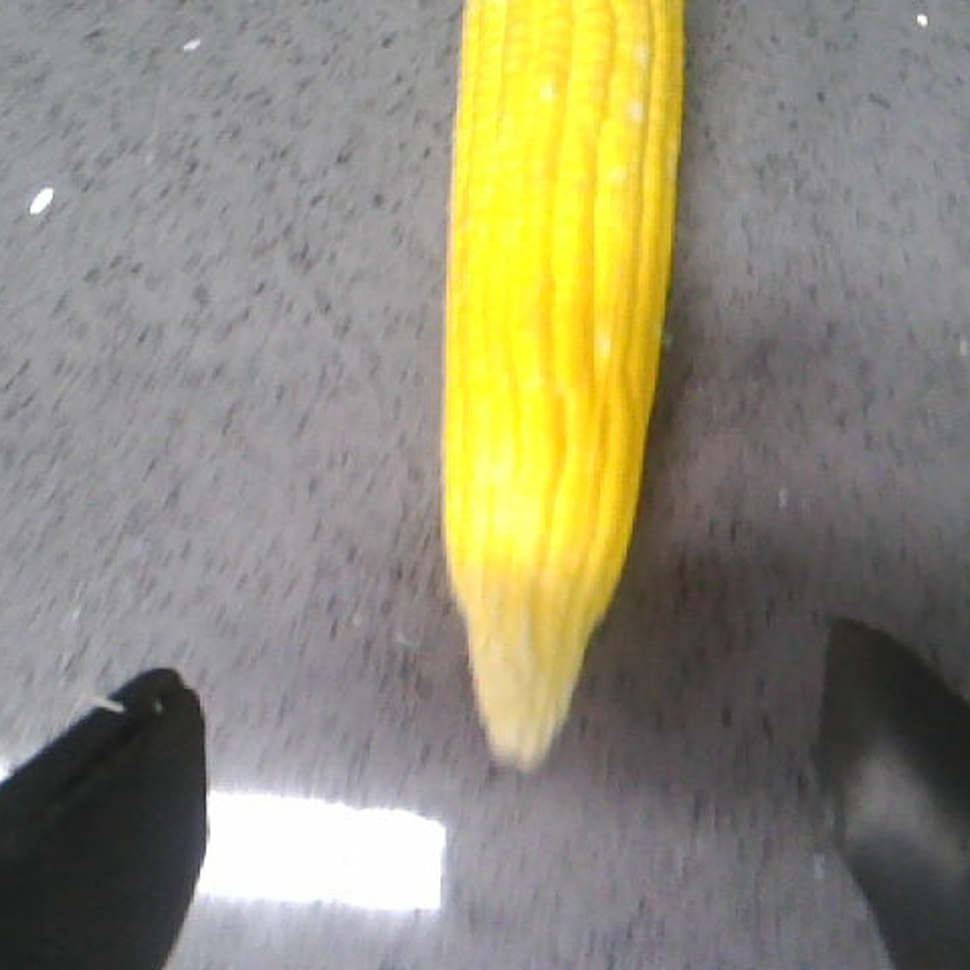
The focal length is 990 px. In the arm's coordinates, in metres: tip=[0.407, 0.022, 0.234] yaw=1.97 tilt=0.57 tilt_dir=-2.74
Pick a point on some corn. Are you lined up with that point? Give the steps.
Corn: at (568, 130)
Where the gripper would land: (525, 708)
Offset right in the image ≈ 0.012 m
Offset up in the image ≈ 0.119 m
Image right, in the arm's axes = (cos(yaw), sin(yaw)) = (cos(1.97), sin(1.97)) = (-0.389, 0.921)
Image up, in the arm's axes = (-sin(yaw), cos(yaw)) = (-0.921, -0.389)
Move = offset right * image right + offset up * image up = 0.012 * (-0.389, 0.921) + 0.119 * (-0.921, -0.389) = (-0.114, -0.035) m
Goal = tip + move = (0.407, 0.022) + (-0.114, -0.035) = (0.293, -0.013) m
Distance to move = sqrt((-0.114)^2 + (-0.035)^2) = 0.119 m
Lined up (within 0.02 m)? 0.119 >= 0.02, so no
